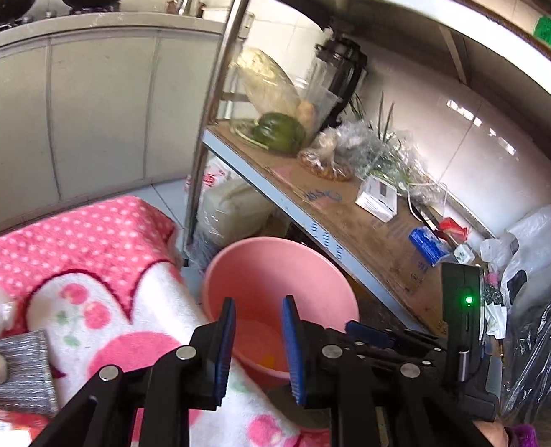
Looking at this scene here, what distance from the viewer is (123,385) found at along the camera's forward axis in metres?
0.056

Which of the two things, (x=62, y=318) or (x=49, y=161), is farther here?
(x=49, y=161)

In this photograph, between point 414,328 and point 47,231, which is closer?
point 47,231

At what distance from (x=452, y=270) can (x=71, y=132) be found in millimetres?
1036

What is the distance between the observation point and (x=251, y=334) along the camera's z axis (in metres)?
0.493

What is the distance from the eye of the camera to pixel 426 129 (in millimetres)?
570

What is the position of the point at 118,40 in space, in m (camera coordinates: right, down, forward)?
(-0.494, -0.617, 0.567)

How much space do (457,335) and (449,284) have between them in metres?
0.035

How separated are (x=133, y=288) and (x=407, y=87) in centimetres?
75.1

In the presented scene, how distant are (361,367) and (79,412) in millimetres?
84

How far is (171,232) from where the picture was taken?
38.4 cm

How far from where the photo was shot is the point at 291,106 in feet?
1.672

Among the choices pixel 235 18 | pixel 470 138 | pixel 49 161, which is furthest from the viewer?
pixel 49 161

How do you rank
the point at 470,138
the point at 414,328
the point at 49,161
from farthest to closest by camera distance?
the point at 49,161 > the point at 470,138 > the point at 414,328

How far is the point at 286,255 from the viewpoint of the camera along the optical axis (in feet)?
1.397

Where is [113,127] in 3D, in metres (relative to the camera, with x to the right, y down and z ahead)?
(-0.594, -0.371, 0.774)

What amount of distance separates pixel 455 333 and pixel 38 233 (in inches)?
16.76

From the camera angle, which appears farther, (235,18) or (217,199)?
(217,199)

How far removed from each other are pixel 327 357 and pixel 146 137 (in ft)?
3.524

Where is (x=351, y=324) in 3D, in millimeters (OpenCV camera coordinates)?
(84, 109, 257)

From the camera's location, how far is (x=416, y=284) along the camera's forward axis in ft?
1.110

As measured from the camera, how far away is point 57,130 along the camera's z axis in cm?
60.6

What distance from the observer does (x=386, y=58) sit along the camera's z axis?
1.864ft
